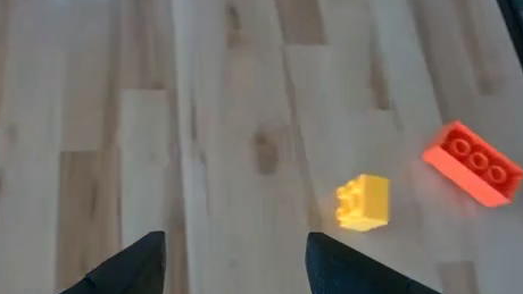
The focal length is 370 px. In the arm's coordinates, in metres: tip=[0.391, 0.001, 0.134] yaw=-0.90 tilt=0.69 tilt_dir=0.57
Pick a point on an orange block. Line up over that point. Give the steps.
Orange block: at (473, 165)
Spot straight below the gripper: (205, 287)
Offset right in the image ≈ 0.198 m
Offset up in the image ≈ 0.087 m
Image right, in the arm's axes = (cos(yaw), sin(yaw)) = (cos(-0.90), sin(-0.90)) = (0.622, -0.783)
Image up, in the arm's axes = (-sin(yaw), cos(yaw)) = (0.783, 0.622)
Move = offset right × image right + offset up × image up = 0.198 × (0.622, -0.783) + 0.087 × (0.783, 0.622) = (0.191, -0.101) m
Target = tip + move = (0.391, 0.001) + (0.191, -0.101) = (0.582, -0.100) m
Length of the move = √(0.191² + (-0.101)²) = 0.216 m
Lined up already (within 0.02 m)? 0.216 ≥ 0.02, so no
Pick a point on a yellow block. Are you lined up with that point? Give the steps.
Yellow block: at (364, 201)
Spot straight below the gripper: (205, 287)
Offset right in the image ≈ 0.103 m
Offset up in the image ≈ 0.053 m
Image right, in the arm's axes = (cos(yaw), sin(yaw)) = (cos(-0.90), sin(-0.90)) = (0.622, -0.783)
Image up, in the arm's axes = (-sin(yaw), cos(yaw)) = (0.783, 0.622)
Move = offset right × image right + offset up × image up = 0.103 × (0.622, -0.783) + 0.053 × (0.783, 0.622) = (0.106, -0.048) m
Target = tip + move = (0.391, 0.001) + (0.106, -0.048) = (0.497, -0.047) m
Length of the move = √(0.106² + (-0.048)²) = 0.116 m
Lined up (within 0.02 m)? 0.116 ≥ 0.02, so no
